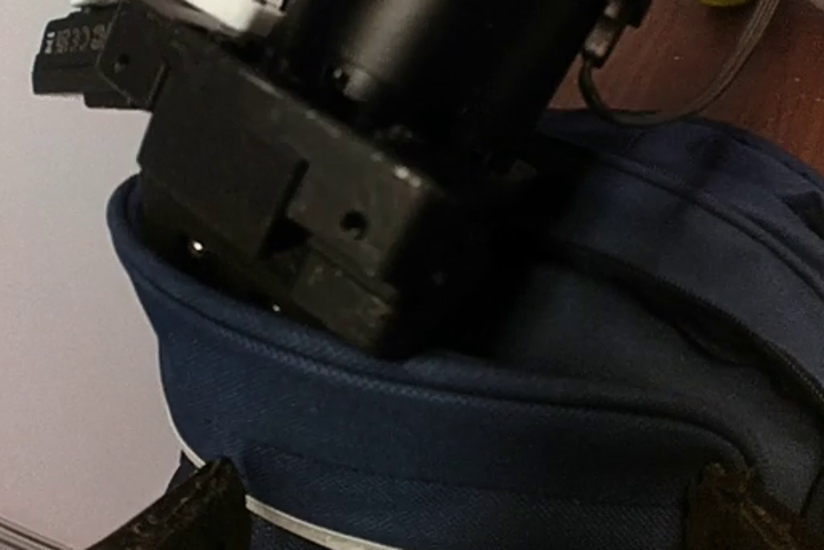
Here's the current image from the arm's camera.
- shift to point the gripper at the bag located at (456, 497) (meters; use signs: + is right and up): [-0.002, 0.012]
